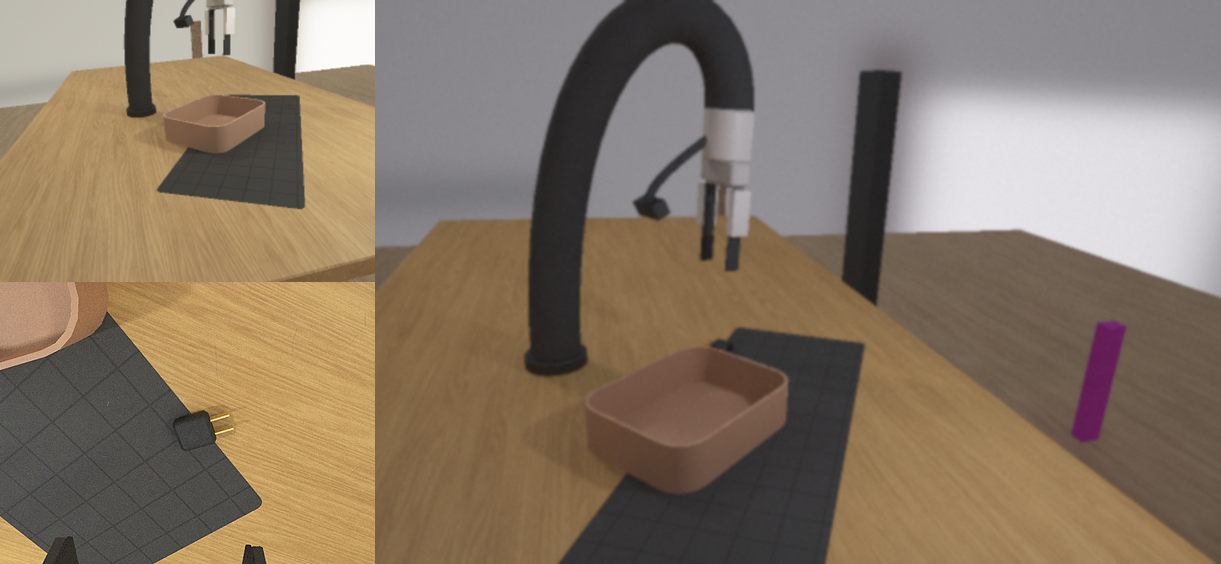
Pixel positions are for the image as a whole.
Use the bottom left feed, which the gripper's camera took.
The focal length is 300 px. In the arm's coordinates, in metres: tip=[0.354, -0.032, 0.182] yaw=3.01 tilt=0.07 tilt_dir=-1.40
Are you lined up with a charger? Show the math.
Charger: at (198, 429)
Spot straight below the gripper: (182, 409)
Error right in the image ≈ 0.013 m
Error up in the image ≈ -0.010 m
Image right, in the arm's axes = (cos(yaw), sin(yaw)) = (cos(3.01), sin(3.01)) = (-0.991, 0.131)
Image up, in the arm's axes = (-sin(yaw), cos(yaw)) = (-0.131, -0.991)
Move = error right × image right + error up × image up = 0.013 × (-0.991, 0.131) + (-0.010) × (-0.131, -0.991) = (-0.012, 0.012) m
New position = tip + move = (0.354, -0.032) + (-0.012, 0.012) = (0.342, -0.020) m
Distance to move = √((-0.012)² + 0.012²) = 0.017 m
Lined up (within 0.02 m)? 0.017 < 0.02, so yes
